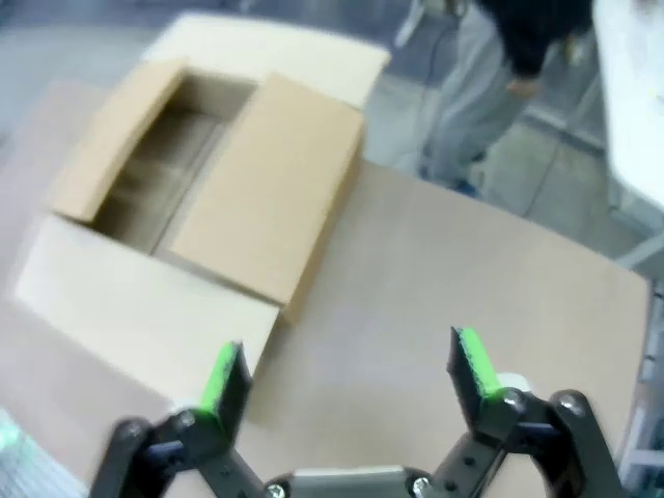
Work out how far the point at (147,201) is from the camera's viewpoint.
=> 522 millimeters.
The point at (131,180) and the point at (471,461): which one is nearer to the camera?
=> The point at (471,461).
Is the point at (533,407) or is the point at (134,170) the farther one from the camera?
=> The point at (134,170).
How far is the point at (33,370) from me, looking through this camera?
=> 456 millimeters.
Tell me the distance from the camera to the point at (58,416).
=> 421 millimeters.
